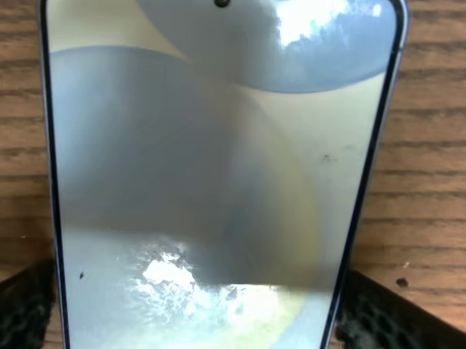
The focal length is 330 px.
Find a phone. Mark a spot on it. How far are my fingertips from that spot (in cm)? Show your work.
Where the fingertips would meet: at (192, 283), depth ≈ 9.5 cm
Phone: at (218, 84), depth ≈ 7.4 cm
Forward = object depth − fingertip depth = 7.4 − 9.5 = -2.1 cm
Right of the fingertips ≈ 0.6 cm
Down from the fingertips ≈ -5.2 cm
Distance = √(forward² + right² + down²) = √((-2.1)² + 0.6² + (-5.2)²) = 5.6 cm
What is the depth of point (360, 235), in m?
0.091
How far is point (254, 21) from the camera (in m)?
0.070
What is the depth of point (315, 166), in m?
0.080
